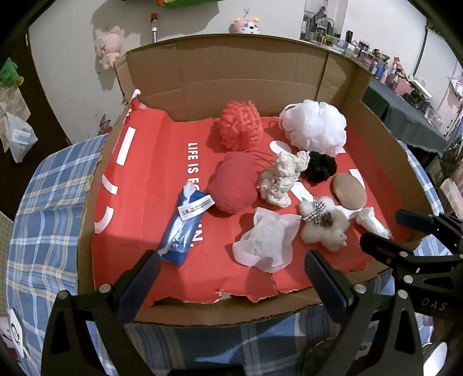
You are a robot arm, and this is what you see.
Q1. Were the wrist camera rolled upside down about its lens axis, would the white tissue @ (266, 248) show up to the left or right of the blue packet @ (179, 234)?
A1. left

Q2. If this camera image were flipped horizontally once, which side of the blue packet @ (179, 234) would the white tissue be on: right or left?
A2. left

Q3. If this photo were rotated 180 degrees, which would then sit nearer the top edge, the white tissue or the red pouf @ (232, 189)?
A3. the white tissue

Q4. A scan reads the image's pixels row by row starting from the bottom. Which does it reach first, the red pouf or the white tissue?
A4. the white tissue

